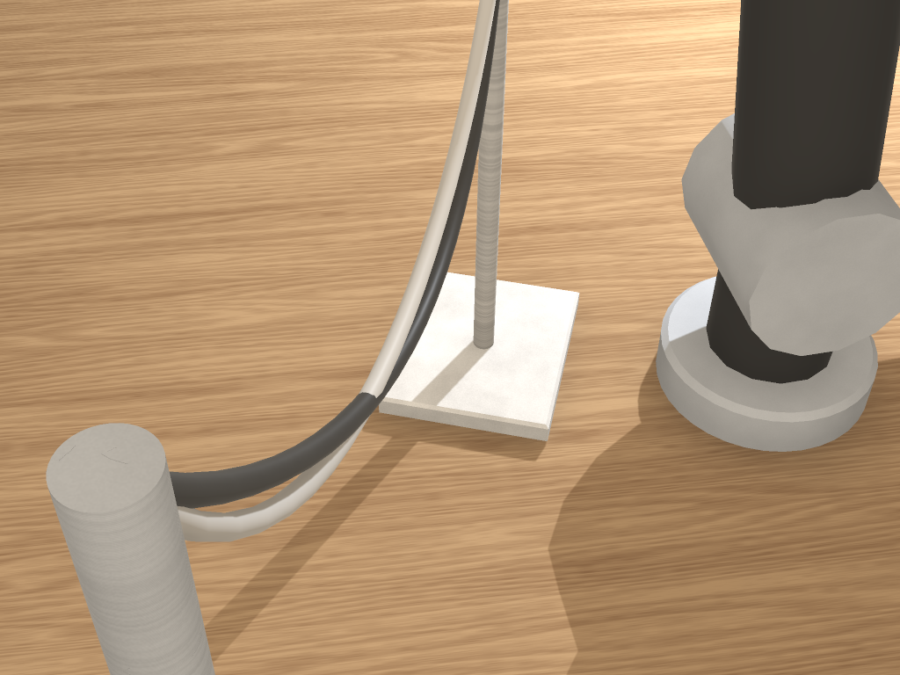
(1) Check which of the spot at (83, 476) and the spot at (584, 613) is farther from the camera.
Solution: The spot at (584, 613)
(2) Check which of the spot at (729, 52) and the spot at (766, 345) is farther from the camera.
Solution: The spot at (729, 52)
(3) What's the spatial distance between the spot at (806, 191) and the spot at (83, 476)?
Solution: 504 millimeters
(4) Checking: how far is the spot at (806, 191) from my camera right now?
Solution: 676 millimeters
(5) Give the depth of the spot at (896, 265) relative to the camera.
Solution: 701 millimeters
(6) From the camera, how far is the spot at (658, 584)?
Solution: 714 millimeters
